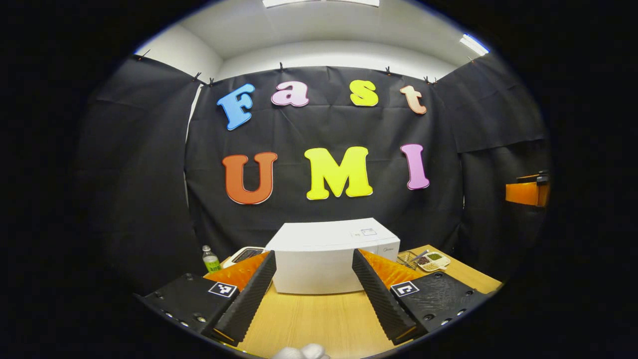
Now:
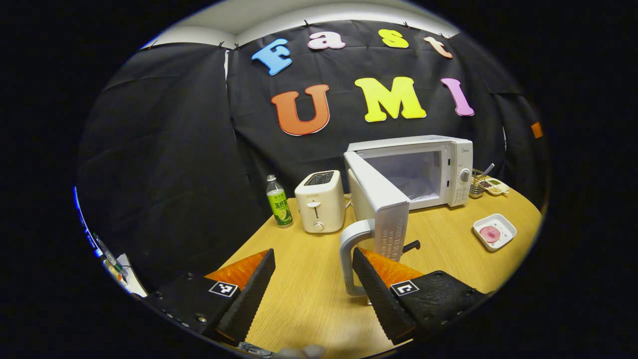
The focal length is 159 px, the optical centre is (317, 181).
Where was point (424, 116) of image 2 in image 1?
[370, 193]
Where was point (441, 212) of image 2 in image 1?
[359, 295]
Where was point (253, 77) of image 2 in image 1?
[213, 127]
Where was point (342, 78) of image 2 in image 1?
[293, 146]
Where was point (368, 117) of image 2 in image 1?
[309, 195]
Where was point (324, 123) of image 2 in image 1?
[266, 196]
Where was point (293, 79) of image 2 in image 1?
[247, 139]
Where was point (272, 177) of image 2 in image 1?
[207, 248]
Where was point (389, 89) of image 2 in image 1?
[338, 162]
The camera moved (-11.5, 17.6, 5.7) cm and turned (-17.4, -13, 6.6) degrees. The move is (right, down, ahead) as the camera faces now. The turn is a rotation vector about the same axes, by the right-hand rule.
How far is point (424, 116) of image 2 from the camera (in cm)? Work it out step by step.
Match in image 1: (370, 193)
Lens distortion: too large to triangulate
Depth ≈ 62.9 cm
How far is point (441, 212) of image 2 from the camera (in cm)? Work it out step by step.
Match in image 1: (359, 295)
Lens distortion: too large to triangulate
Depth ≈ 37.6 cm
